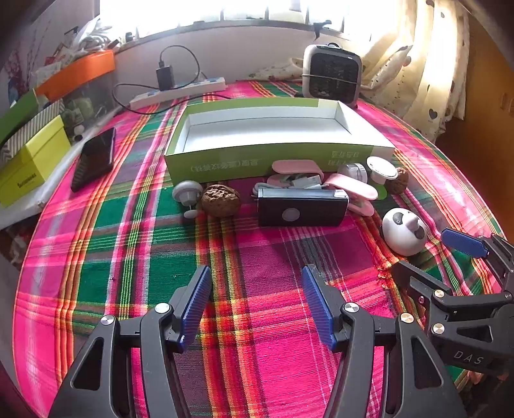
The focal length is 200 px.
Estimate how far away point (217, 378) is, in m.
0.081
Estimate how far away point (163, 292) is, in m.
0.114
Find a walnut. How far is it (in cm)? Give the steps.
Location: (220, 199)
Edges: (201, 200), (240, 200)
Size in the image = 240 - 201 = 39 px
True size ≈ 3.0 cm
Distance from the camera = focal length · true size / size in the image = 200 · 3.0 / 39 = 15.4 cm
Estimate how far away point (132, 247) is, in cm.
13.5
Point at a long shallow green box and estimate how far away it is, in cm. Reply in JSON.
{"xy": [222, 140], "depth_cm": 22.9}
